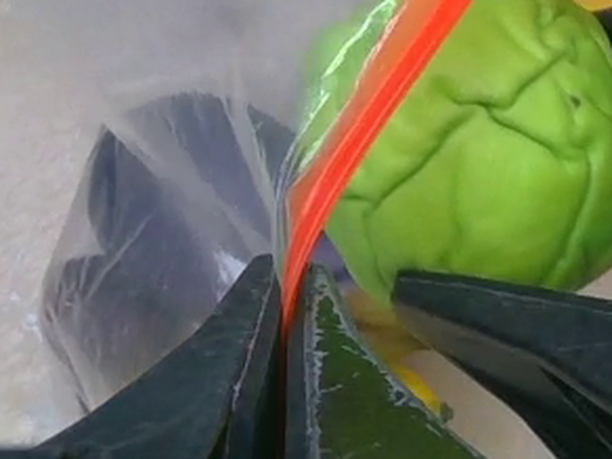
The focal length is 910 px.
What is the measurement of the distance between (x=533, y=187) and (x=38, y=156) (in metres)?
0.290

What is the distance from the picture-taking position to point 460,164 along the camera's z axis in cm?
14.8

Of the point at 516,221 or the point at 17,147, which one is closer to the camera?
the point at 516,221

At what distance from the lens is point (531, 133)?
5.77 inches

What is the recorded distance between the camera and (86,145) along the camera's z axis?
38.8 cm

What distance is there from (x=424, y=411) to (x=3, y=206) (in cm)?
33.8

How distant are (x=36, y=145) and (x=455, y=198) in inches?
11.18

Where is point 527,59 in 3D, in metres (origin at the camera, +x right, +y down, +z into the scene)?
(0.037, -0.028, 0.148)

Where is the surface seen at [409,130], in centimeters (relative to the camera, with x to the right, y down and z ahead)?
(1.7, -1.7, 15.0)

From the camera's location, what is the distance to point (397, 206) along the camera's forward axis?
154mm

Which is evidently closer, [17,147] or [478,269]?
[478,269]

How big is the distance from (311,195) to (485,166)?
32 mm

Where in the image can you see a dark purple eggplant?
(151, 237)

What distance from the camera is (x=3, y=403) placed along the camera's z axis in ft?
1.264

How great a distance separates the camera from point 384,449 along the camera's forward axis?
78 millimetres

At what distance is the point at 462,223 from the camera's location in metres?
0.150

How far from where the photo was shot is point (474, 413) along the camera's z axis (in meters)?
0.341
